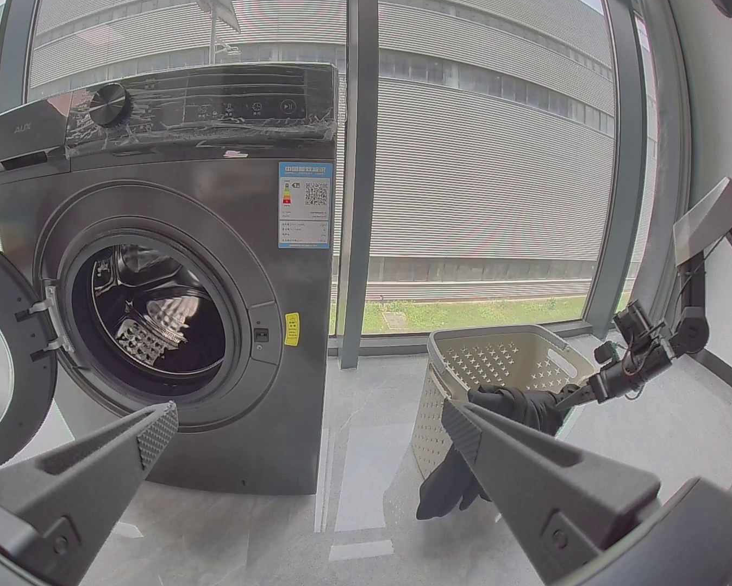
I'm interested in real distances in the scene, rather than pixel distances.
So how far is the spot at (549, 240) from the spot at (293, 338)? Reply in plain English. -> A string stretched from the spot at (549, 240) to the spot at (293, 338) would measure 135.5 cm.
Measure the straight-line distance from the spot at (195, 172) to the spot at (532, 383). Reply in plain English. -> Going straight from the spot at (195, 172) to the spot at (532, 383) covers 94.5 cm.
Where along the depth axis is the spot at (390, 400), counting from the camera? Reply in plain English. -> The range from the camera to the spot at (390, 400) is 95.8 cm.
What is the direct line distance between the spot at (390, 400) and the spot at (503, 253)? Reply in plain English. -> The direct distance between the spot at (390, 400) and the spot at (503, 253) works out to 78.5 cm.
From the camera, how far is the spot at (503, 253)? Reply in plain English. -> In this image, the depth of the spot at (503, 253) is roughly 121.7 cm.
